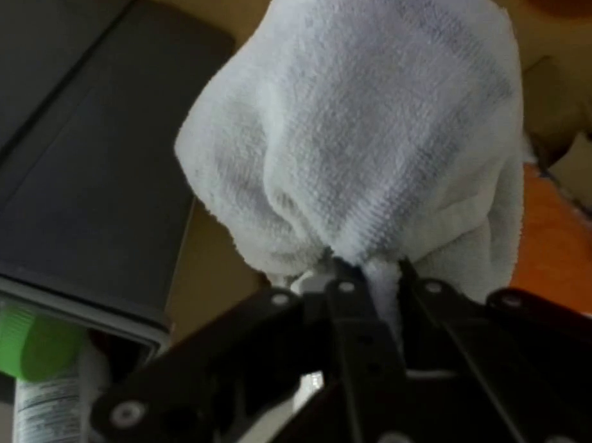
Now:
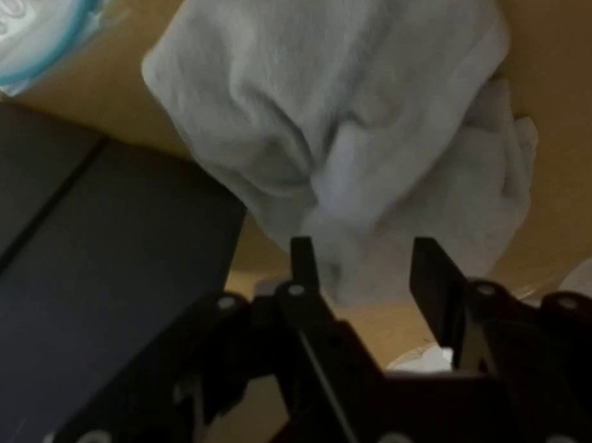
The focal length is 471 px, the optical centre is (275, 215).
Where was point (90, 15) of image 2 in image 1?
out of view
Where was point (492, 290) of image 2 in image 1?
on the gripper
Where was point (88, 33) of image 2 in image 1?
out of view
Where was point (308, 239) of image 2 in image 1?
on the gripper
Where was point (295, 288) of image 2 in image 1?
on the gripper
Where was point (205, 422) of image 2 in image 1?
on the gripper
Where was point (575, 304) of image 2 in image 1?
on the gripper
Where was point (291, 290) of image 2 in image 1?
on the gripper
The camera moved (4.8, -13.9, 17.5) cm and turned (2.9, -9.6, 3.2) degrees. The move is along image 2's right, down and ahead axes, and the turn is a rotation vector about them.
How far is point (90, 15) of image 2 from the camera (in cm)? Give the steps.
In image 1: out of view, so can't triangulate
Depth ≈ 16.8 cm
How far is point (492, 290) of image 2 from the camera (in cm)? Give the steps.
In image 1: it moves with the camera, so can't triangulate
Depth ≈ 12.6 cm
